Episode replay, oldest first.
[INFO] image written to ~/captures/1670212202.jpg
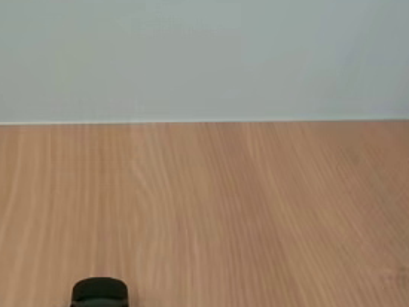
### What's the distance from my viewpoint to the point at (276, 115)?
Around 45.2 cm

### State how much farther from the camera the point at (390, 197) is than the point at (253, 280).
Around 7.3 cm

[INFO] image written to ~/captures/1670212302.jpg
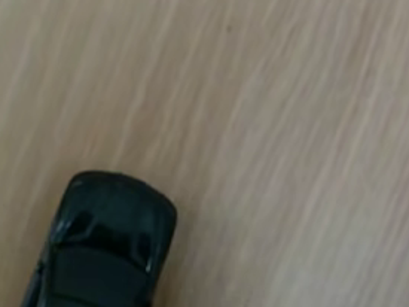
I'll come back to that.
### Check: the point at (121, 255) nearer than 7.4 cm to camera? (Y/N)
N

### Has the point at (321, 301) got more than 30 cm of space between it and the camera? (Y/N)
N

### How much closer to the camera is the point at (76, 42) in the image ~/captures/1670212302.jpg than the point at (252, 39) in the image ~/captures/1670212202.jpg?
26.9 cm

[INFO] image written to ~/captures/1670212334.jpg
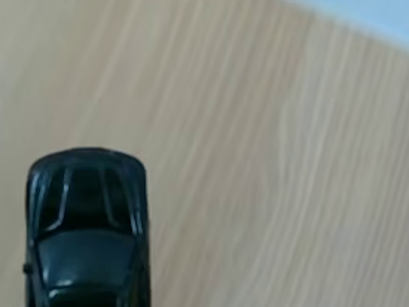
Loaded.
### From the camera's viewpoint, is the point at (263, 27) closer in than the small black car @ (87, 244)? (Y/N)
N

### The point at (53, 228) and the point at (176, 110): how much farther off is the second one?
Around 13.9 cm

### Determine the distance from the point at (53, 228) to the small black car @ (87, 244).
Around 0.8 cm

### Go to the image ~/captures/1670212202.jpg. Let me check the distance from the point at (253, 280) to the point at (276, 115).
Around 17.6 cm

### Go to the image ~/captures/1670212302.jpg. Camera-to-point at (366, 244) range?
Around 15.4 cm

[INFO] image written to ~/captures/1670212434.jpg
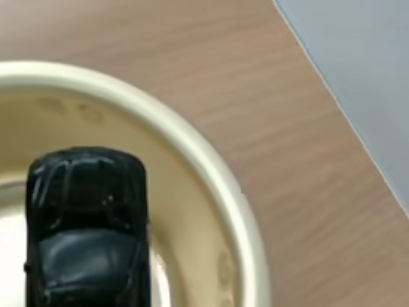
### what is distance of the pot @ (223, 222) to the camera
Around 21.5 cm

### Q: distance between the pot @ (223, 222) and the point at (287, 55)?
Around 15.9 cm

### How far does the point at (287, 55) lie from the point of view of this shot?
Around 34.4 cm

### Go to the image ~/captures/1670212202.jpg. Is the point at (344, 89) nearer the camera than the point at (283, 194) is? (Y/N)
N

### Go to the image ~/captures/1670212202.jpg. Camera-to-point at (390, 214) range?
Around 36.6 cm

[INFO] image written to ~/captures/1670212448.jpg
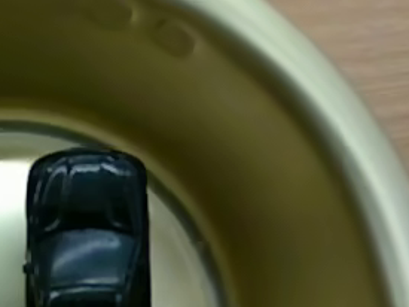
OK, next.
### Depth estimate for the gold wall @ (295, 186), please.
Around 13.1 cm

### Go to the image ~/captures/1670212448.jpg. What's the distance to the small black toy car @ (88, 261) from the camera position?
Around 11.1 cm

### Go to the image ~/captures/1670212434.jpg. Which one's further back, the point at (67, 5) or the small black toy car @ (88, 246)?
The point at (67, 5)

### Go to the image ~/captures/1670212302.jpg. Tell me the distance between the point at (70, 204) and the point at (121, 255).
Around 1.6 cm

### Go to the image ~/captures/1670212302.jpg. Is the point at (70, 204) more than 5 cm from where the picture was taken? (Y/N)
Y

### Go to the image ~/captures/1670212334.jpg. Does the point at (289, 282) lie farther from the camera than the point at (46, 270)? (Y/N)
Y

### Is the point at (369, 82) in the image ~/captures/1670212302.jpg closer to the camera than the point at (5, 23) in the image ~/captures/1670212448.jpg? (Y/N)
N

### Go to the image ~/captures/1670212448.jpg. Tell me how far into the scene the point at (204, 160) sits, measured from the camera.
Around 15.4 cm

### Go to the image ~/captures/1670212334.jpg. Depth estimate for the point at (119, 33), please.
Around 25.7 cm

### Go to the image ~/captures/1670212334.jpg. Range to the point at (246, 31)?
Around 26.9 cm

